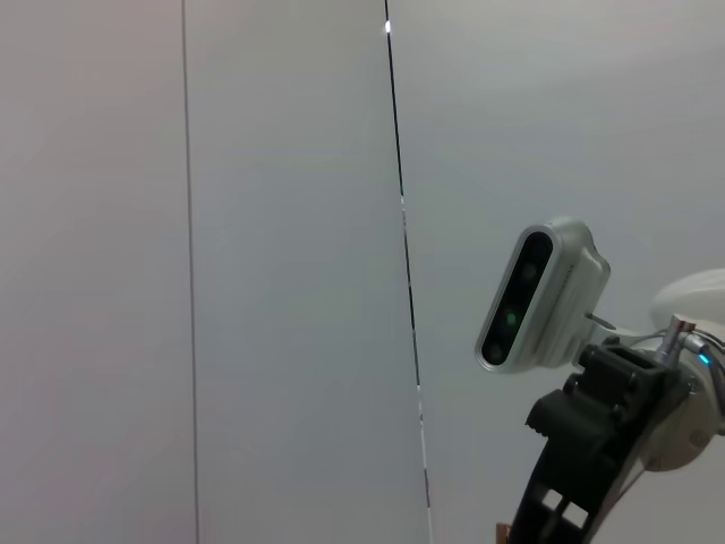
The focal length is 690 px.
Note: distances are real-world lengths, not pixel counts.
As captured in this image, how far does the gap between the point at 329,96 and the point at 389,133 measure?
0.488ft

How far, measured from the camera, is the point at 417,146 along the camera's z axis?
879 mm

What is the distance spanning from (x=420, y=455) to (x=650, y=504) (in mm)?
255

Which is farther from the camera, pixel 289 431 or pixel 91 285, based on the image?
pixel 289 431

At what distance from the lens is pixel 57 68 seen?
0.439 metres

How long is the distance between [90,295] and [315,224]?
11.35 inches

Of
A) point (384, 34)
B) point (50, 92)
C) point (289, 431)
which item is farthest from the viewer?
point (384, 34)

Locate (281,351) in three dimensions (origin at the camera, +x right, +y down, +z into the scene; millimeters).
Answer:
(-65, 68, 610)

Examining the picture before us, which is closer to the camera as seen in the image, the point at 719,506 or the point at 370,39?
the point at 719,506

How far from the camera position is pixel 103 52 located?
47.5cm

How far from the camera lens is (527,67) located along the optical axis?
826 mm

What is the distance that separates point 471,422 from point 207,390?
0.404m

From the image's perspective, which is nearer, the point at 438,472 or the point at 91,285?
the point at 91,285

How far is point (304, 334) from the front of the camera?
2.121 feet

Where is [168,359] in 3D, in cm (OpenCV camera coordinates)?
(-13.2, 6.0, 48.9)

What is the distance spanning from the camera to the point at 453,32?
869 mm

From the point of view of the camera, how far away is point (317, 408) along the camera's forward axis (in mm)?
649

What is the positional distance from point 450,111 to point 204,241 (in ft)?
1.442

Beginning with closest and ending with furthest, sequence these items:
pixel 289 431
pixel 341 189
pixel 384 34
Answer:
1. pixel 289 431
2. pixel 341 189
3. pixel 384 34

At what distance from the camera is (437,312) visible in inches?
33.63

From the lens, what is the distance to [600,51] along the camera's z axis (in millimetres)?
790

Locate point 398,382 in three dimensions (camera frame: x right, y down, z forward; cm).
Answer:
(5.1, 12.6, 81.0)

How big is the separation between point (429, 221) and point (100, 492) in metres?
0.545
